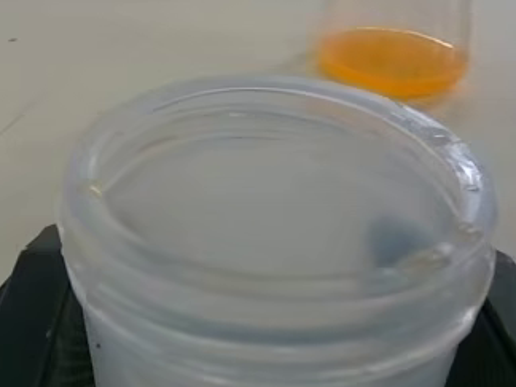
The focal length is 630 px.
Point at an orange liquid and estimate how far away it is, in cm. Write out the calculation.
Location: (403, 64)
Edge pixels: (320, 40), (456, 80)
Apparent size = √((456 - 320)² + (80 - 40)²) = 142 px
Actual size ≈ 7.9 cm
Distance = focal length × actual size / apparent size = 630 × 7.9 / 142 = 35.0 cm
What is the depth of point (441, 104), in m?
0.36
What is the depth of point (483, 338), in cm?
6.7
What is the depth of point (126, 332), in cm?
6.3
